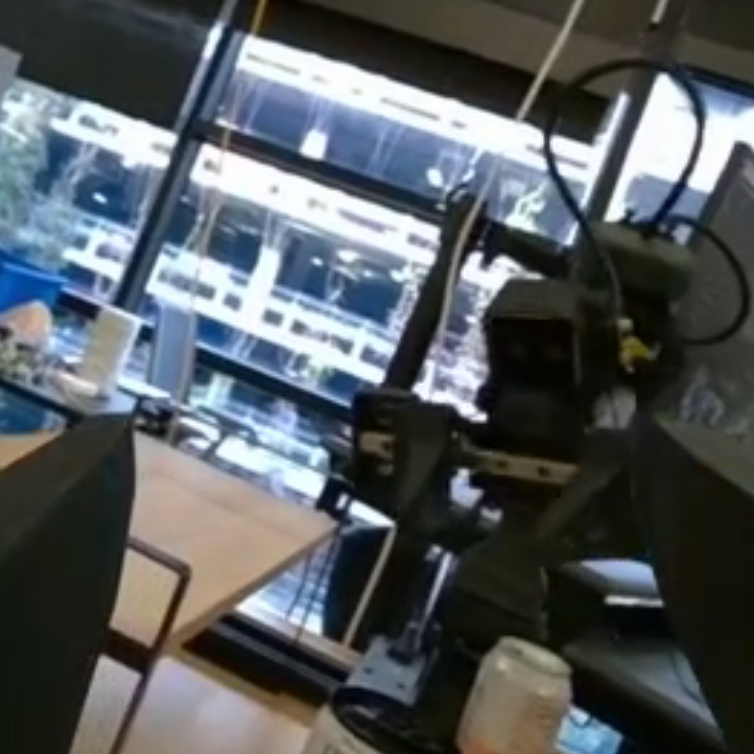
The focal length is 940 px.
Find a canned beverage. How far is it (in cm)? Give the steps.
Pixel: (519, 706)
Opposite edges: (464, 708), (557, 740)
Apparent size = sqrt((557 - 464)^2 + (740 - 708)^2) = 98 px
True size: about 6.6 cm
Depth = focal length * true size / apparent size = 940 * 6.6 / 98 = 63.3 cm
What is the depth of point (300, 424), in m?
3.50
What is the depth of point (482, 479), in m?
0.46
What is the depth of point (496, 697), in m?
0.65
